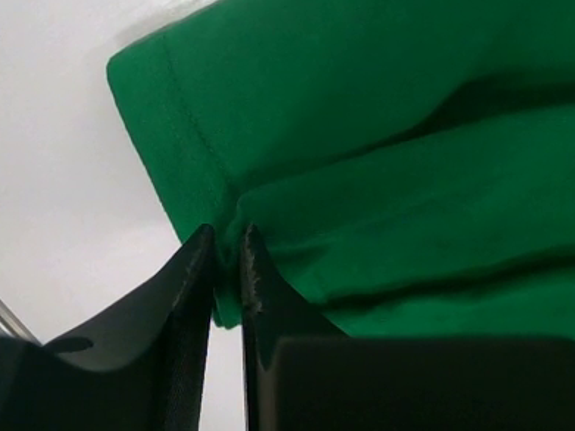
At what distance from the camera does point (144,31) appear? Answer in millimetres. about 157 millimetres
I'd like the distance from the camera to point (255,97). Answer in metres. about 0.152 metres
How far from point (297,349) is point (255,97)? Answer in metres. about 0.123 metres
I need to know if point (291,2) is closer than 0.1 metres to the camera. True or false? false
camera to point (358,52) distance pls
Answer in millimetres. about 141 millimetres
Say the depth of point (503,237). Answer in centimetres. about 16.8 centimetres
